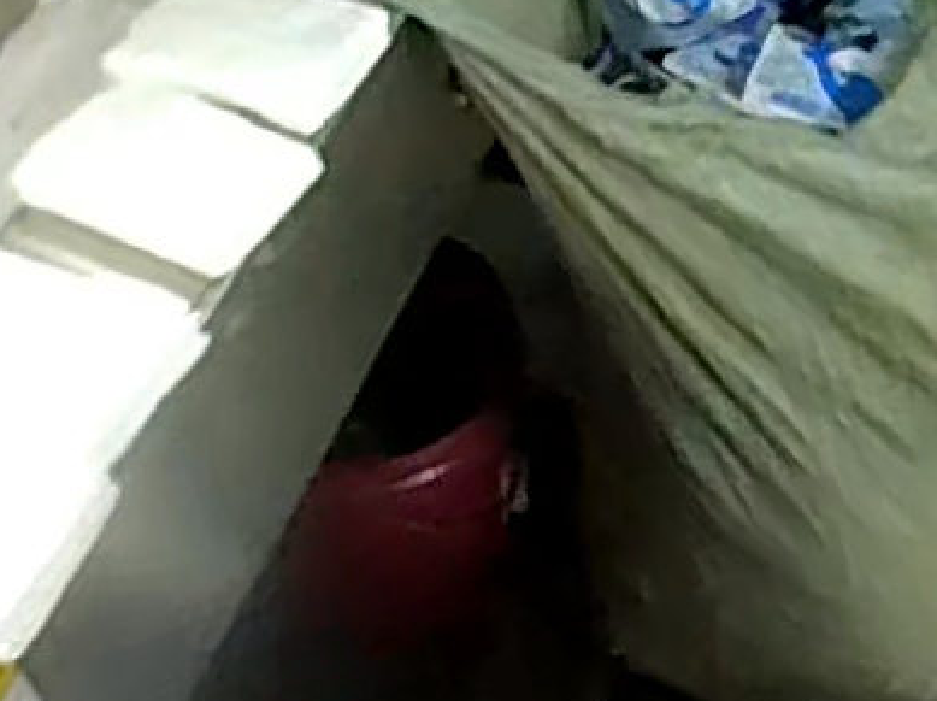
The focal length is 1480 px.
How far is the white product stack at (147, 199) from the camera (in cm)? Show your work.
Opposite edges: (48, 132), (277, 231)
Actual size ≈ 10.1 cm
Size in pixels = √((277 − 48)² + (231 − 132)²) = 249 px
Distance = focal length × actual size ÷ size in pixels = 1480 × 10.1 ÷ 249 = 60.0 cm
